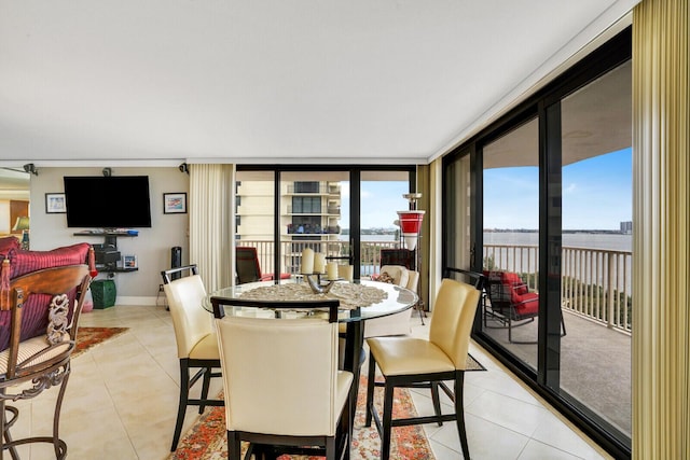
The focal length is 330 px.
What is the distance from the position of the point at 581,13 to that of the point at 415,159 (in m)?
3.27

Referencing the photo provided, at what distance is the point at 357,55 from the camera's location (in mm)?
2006

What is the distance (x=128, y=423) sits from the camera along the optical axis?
210 centimetres

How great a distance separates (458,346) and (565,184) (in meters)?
1.59

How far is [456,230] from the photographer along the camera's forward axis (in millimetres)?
4352

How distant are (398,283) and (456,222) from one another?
1426 mm

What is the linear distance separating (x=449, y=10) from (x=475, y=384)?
8.46 ft

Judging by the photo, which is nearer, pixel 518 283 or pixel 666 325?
pixel 666 325

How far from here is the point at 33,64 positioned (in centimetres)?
213

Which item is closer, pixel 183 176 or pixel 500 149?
pixel 500 149

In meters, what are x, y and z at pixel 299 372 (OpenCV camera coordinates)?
(-0.17, 0.54, 1.24)

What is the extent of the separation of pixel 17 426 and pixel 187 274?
327 centimetres

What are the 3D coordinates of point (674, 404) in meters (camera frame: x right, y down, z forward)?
(1.30, 0.69, 1.29)

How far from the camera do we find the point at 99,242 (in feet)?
17.6

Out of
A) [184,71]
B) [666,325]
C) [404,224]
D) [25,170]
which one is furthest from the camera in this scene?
[25,170]

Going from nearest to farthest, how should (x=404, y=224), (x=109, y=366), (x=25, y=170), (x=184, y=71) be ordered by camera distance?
(x=184, y=71), (x=109, y=366), (x=404, y=224), (x=25, y=170)

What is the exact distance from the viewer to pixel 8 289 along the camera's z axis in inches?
45.8

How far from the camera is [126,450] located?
1.85 m

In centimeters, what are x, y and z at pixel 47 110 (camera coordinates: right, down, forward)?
(-271, -109, 298)

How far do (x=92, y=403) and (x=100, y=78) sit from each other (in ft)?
7.64

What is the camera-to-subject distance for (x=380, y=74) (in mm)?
2260

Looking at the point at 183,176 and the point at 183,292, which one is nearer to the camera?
the point at 183,292

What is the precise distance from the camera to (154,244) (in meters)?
5.31
